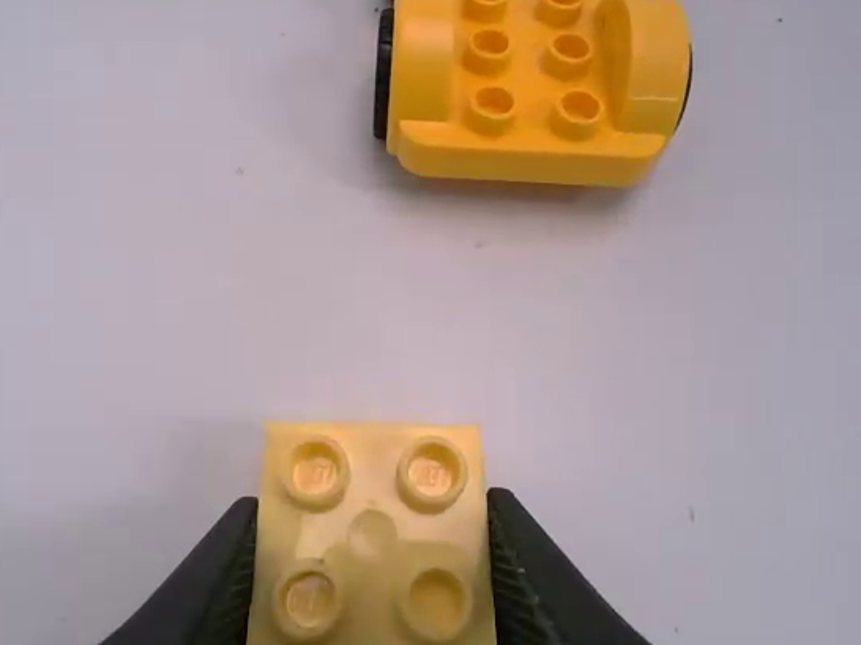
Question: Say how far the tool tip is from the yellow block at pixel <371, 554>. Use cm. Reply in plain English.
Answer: The gap between the jaw tips and the yellow block at pixel <371, 554> is about 1.4 centimeters.

